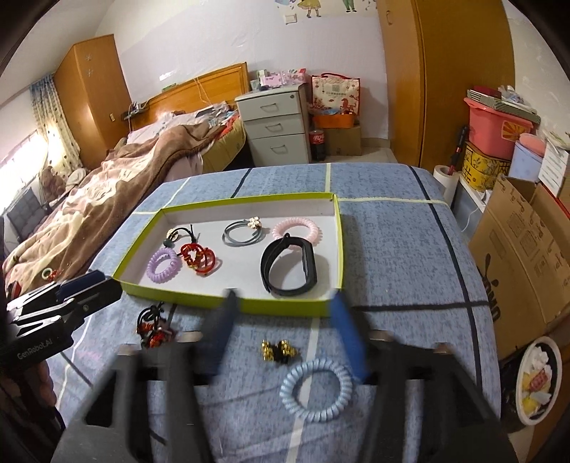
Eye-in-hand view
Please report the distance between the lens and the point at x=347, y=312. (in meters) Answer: 0.087 m.
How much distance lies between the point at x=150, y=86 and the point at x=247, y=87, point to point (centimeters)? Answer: 113.9 cm.
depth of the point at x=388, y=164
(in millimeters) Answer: 351 mm.
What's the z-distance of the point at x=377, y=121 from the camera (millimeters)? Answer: 1441 mm.
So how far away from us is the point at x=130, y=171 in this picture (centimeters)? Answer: 90.2 cm.
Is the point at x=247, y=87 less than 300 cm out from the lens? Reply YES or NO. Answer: YES.
